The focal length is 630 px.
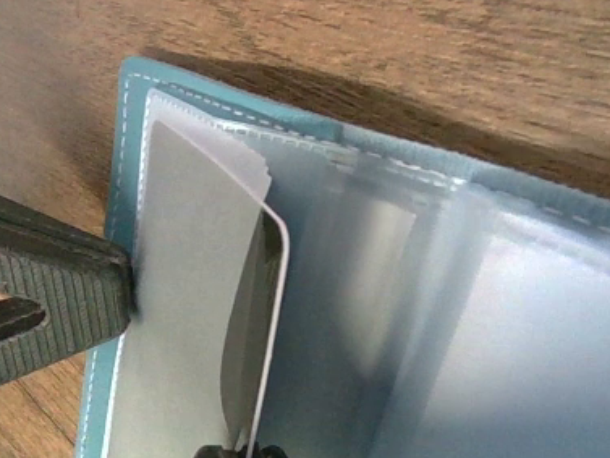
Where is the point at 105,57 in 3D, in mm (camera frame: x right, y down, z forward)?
(-43, -37, 132)

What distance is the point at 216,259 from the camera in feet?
0.355

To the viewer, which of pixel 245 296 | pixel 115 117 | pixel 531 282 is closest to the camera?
pixel 531 282

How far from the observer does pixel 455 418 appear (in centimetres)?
8.9

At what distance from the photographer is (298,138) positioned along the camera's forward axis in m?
0.101

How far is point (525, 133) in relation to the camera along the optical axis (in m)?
0.082

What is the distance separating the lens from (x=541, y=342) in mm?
81

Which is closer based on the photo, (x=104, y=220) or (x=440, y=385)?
(x=440, y=385)

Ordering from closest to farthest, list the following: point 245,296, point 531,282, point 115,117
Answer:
point 531,282 < point 245,296 < point 115,117

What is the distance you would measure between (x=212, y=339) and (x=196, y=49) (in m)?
0.053

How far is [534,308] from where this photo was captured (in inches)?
3.21

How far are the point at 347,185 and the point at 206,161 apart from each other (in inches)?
1.07

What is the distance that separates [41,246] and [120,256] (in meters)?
0.015

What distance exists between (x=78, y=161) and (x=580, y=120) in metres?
0.106

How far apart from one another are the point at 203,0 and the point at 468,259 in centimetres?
6.6

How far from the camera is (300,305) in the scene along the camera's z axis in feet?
0.341

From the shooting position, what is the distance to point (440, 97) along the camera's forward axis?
88 mm

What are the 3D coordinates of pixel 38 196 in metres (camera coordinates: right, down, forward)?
(-0.068, -0.008, 0.156)

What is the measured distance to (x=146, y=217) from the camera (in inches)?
4.86

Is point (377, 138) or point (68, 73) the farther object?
point (68, 73)

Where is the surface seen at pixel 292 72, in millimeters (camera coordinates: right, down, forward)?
(-2, -25, 103)

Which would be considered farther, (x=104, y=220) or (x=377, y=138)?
(x=104, y=220)

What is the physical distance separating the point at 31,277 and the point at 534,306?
8.3 cm
